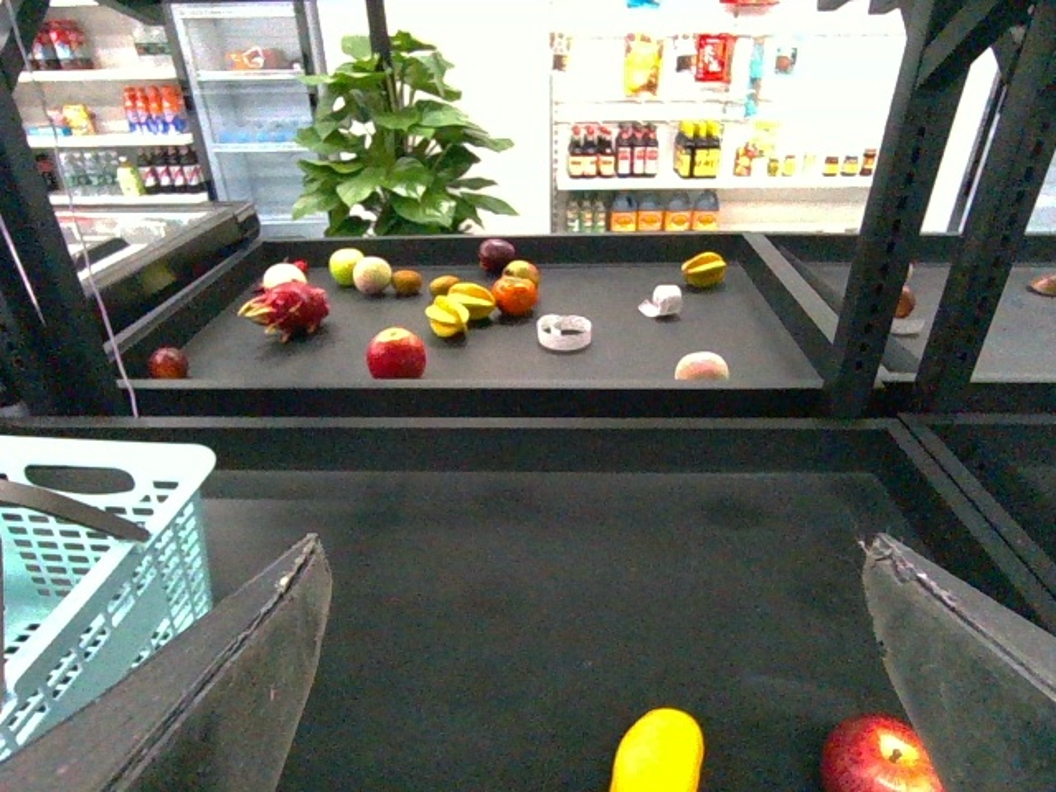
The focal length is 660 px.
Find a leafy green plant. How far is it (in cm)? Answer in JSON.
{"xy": [390, 177], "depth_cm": 222.8}
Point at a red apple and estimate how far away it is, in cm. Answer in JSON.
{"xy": [393, 350], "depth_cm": 102.2}
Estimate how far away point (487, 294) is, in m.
1.242
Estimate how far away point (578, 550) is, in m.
0.725
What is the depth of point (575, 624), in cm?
64.0
